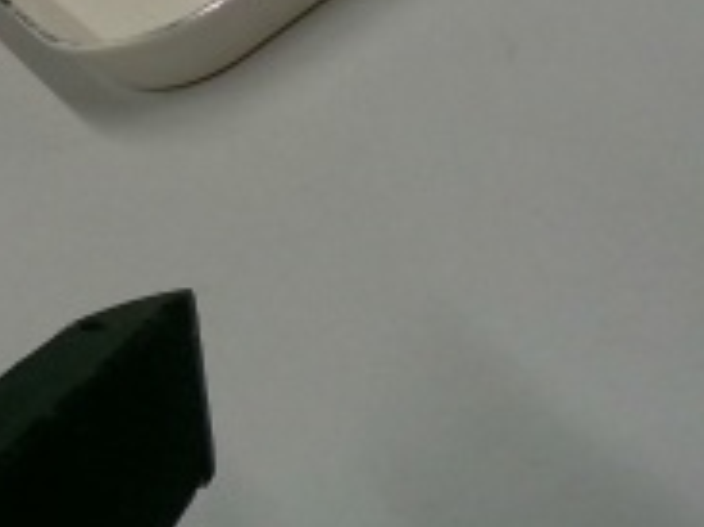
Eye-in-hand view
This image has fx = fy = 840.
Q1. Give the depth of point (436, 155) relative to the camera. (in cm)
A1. 16.1 cm

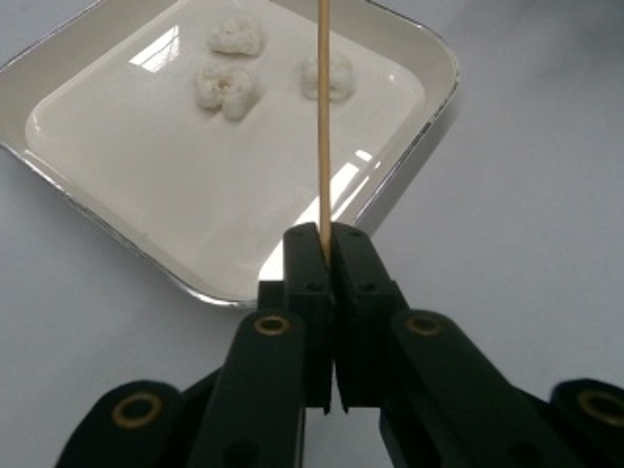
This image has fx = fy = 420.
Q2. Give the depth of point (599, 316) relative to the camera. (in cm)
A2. 15.2 cm

